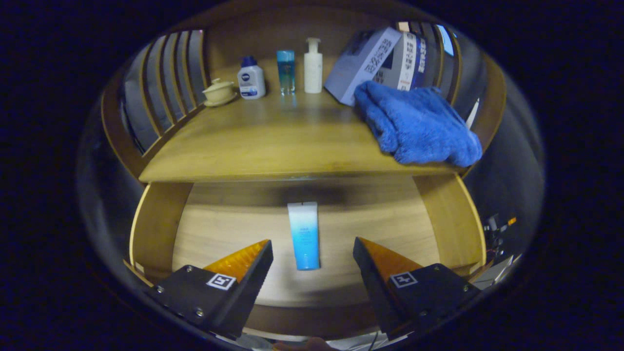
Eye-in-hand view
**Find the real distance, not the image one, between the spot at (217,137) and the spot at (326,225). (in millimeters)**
about 228 millimeters

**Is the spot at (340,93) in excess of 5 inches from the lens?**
yes

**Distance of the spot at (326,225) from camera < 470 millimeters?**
yes

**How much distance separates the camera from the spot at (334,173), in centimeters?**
about 15.7 centimeters

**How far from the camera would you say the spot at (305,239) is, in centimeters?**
about 20.0 centimeters

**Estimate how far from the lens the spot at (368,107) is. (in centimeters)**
about 19.1 centimeters

